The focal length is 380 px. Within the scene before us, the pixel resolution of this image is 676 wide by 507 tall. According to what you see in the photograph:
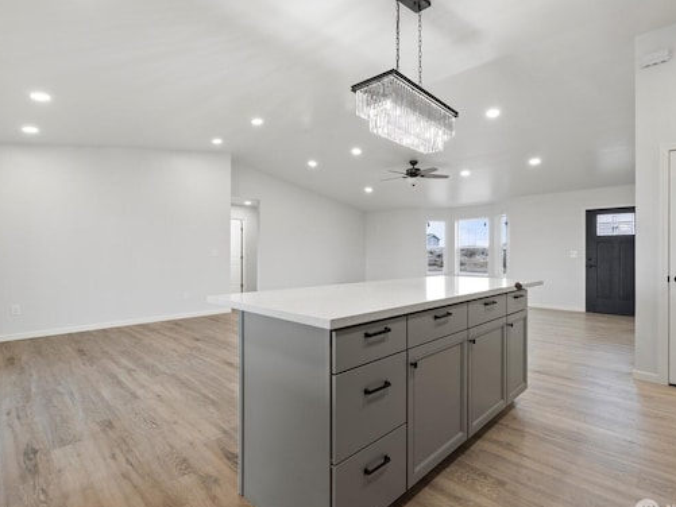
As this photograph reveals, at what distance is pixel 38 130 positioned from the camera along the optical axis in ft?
14.4

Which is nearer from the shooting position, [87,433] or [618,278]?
[87,433]

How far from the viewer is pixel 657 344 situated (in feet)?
10.7

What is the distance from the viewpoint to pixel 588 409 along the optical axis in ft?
9.04

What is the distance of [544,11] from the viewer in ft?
9.22

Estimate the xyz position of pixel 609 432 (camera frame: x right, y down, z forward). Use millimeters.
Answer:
(1668, 1098, 2415)

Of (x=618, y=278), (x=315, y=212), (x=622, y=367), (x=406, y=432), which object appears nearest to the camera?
(x=406, y=432)

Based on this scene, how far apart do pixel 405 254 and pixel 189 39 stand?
8033mm

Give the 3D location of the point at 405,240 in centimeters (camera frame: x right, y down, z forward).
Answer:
(180, -36, 1019)

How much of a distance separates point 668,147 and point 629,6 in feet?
3.81

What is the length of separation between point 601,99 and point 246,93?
3.95 meters

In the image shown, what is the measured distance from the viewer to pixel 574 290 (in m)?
7.19

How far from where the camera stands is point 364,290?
217 centimetres

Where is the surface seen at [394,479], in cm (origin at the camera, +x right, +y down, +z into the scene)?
(23, 94, 160)

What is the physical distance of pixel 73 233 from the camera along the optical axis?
518 cm

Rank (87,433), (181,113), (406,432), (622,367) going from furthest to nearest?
(181,113), (622,367), (87,433), (406,432)

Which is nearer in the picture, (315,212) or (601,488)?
(601,488)

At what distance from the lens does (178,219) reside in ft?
19.9

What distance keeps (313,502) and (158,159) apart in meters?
5.75

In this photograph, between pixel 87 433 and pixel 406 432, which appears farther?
pixel 87 433

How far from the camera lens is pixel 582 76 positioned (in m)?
3.86

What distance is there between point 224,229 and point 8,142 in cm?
308

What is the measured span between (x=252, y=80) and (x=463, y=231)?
7.11 metres
